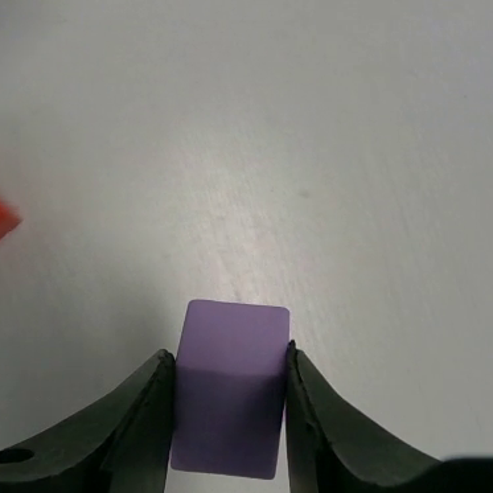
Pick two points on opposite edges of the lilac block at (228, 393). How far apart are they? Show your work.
True size ≈ 4.9 cm
Edges: (221, 473), (237, 304)
Size in pixels = √((237 − 221)² + (473 − 304)²) = 170 px
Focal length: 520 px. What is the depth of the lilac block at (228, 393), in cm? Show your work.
Distance from the camera = focal length × true size ÷ size in pixels = 520 × 4.9 ÷ 170 = 15.0 cm
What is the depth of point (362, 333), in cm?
30.3
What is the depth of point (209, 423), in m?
0.143
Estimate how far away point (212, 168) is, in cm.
28.1
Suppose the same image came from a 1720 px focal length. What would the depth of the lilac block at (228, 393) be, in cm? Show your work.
Distance from the camera = focal length × true size ÷ size in pixels = 1720 × 4.9 ÷ 170 = 49.6 cm
